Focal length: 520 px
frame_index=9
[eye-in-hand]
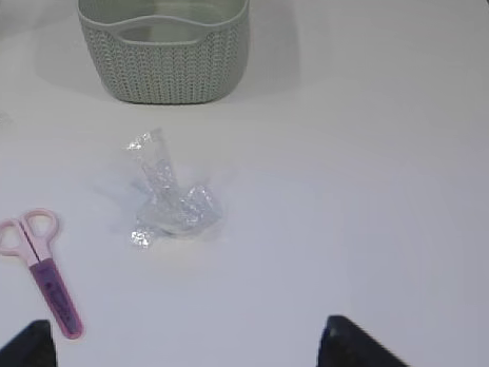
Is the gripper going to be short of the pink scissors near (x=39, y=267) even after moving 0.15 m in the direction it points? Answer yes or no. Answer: Yes
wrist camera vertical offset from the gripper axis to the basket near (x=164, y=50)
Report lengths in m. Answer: Up by 0.025 m
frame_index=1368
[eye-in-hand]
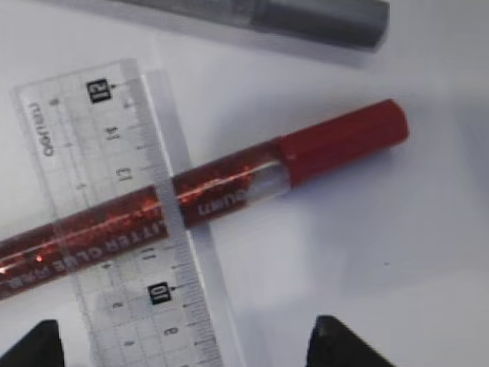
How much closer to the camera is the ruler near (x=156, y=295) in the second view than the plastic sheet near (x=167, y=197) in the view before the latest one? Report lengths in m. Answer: 0.304 m
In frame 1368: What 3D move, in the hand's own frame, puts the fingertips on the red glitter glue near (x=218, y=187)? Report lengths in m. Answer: Right by 0.009 m, up by 0.029 m and forward by 0.020 m
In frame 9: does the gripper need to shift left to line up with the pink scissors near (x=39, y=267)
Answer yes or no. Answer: Yes
